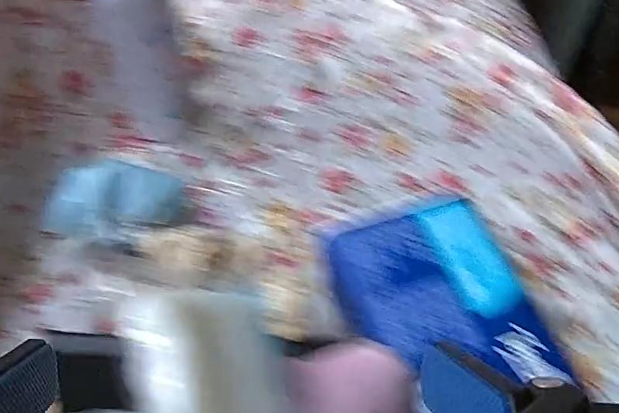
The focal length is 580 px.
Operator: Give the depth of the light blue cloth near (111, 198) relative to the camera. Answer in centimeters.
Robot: 37.0 centimeters
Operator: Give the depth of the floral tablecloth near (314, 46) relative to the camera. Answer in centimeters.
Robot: 53.3 centimeters
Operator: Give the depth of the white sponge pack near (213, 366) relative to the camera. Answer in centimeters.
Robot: 19.4 centimeters
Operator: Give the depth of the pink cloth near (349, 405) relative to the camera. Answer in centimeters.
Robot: 21.9 centimeters
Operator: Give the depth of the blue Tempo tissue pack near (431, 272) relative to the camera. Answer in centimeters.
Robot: 28.3 centimeters
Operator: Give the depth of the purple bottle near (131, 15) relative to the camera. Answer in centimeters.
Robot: 39.2 centimeters
